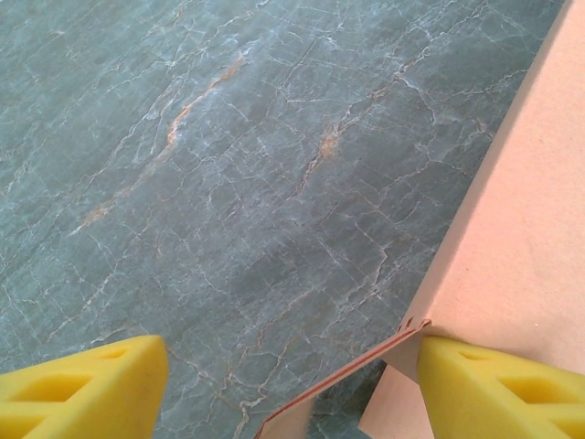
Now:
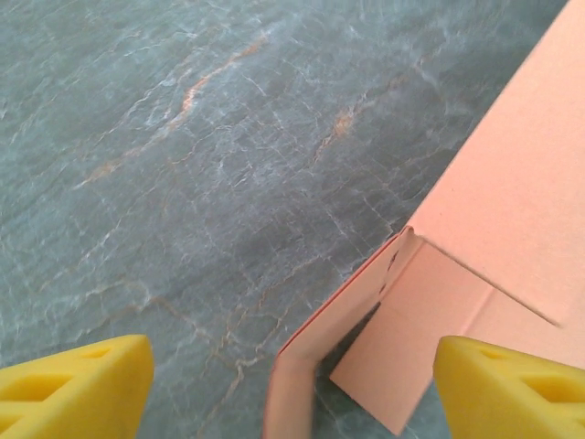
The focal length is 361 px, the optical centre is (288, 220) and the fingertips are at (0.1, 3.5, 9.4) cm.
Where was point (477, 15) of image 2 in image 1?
[460, 11]
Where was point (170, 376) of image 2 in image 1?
[177, 421]
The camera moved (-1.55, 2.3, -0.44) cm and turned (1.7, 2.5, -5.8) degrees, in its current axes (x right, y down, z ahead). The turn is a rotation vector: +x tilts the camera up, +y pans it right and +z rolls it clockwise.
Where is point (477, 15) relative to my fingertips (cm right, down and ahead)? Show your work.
Same point in image 1: (460, 11)
Lens distortion: small
Without the rotation = (460, 11) rotated by (-1.7, -2.5, 5.8) degrees = (457, 46)
Shift in y = 46 - 15 = 31 px
Pixels from centre = 46 - 220 = -174 px
Depth = (focal length × move down - pixels from centre × move ahead) / shift = (361 × 2.3 - (-174) × (-0.44)) / 31 = (830.3 - 76.56) / 31 = 753.74 / 31 = 24.3 cm
Right of the camera ≈ 12.9 cm
Down from the camera ≈ -14.0 cm
From the fingertips = (right, down, depth) - fingertips = (12.9, -14.0, 24.3) - (0.1, 3.5, 9.4) = (12.8, -17.5, 14.9) cm
Between the fingers? no
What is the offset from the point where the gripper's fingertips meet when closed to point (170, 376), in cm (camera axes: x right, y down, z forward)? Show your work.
Same point in image 1: (177, 421)
Lens distortion: small
Without the rotation = (177, 421) rotated by (-1.7, -2.5, 5.8) degrees = (136, 425)
Shift in y = 425 - 376 = 49 px
Pixels from centre = 425 - 220 = 205 px
Depth = (focal length × move down - pixels from centre × move ahead) / shift = (361 × 2.3 - 205 × (-0.44)) / 49 = (830.3 - (-90.2)) / 49 = 920.5 / 49 = 18.8 cm
Right of the camera = (x - centre x) × depth / focal length = (170 - 288) × 18.8 / 361 = -6.1 cm
Down from the camera = (y - centre y) × depth / focal length = (376 - 220) × 18.8 / 361 = 8.1 cm
From the fingertips = (right, down, depth) - fingertips = (-6.1, 8.1, 18.8) - (0.1, 3.5, 9.4) = (-6.2, 4.6, 9.4) cm
Between the fingers? no
